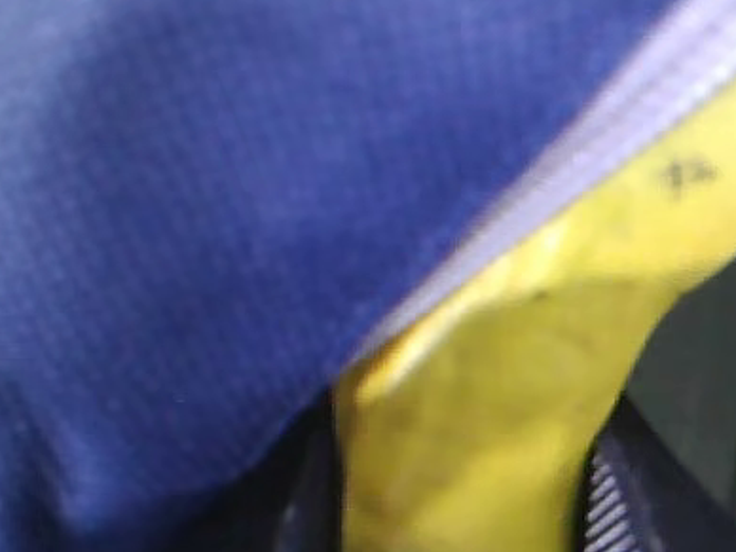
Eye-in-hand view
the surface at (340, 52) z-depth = 80 mm.
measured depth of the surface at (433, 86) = 74 mm.
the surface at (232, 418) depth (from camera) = 85 mm.
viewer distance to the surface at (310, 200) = 76 mm.
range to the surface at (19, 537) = 95 mm.
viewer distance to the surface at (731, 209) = 76 mm.
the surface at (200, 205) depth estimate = 83 mm.
